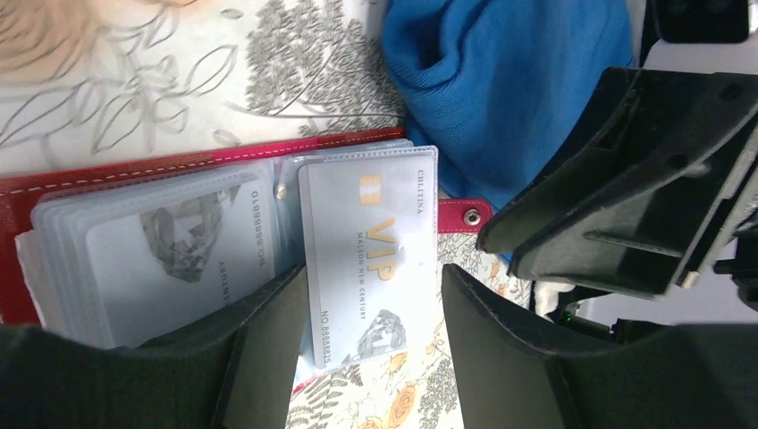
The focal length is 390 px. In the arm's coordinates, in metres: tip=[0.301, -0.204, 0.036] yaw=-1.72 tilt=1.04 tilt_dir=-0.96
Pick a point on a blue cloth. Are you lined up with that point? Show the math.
Blue cloth: pixel (498, 63)
Spot straight below the gripper: (358, 261)
Offset right in the image ≈ 0.086 m
Offset up in the image ≈ 0.084 m
Image right, in the arm's axes = (cos(yaw), sin(yaw)) = (cos(-1.72), sin(-1.72)) = (-0.149, -0.989)
Image up, in the arm's axes = (-sin(yaw), cos(yaw)) = (0.989, -0.149)
Move = offset right × image right + offset up × image up = 0.086 × (-0.149, -0.989) + 0.084 × (0.989, -0.149) = (0.070, -0.098) m
Goal = tip + move = (0.301, -0.204) + (0.070, -0.098) = (0.371, -0.302) m
Distance to move = √(0.070² + (-0.098)²) = 0.120 m
Lined up (within 0.02 m)? 0.120 ≥ 0.02, so no
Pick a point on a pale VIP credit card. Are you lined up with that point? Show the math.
Pale VIP credit card: pixel (366, 196)
Spot straight below the gripper: (358, 261)
Offset right in the image ≈ 0.003 m
Offset up in the image ≈ 0.027 m
Image right, in the arm's axes = (cos(yaw), sin(yaw)) = (cos(-1.72), sin(-1.72)) = (-0.149, -0.989)
Image up, in the arm's axes = (-sin(yaw), cos(yaw)) = (0.989, -0.149)
Move = offset right × image right + offset up × image up = 0.003 × (-0.149, -0.989) + 0.027 × (0.989, -0.149) = (0.026, -0.007) m
Goal = tip + move = (0.301, -0.204) + (0.026, -0.007) = (0.327, -0.211) m
Distance to move = √(0.026² + (-0.007)²) = 0.027 m
Lined up (within 0.02 m)? 0.027 ≥ 0.02, so no
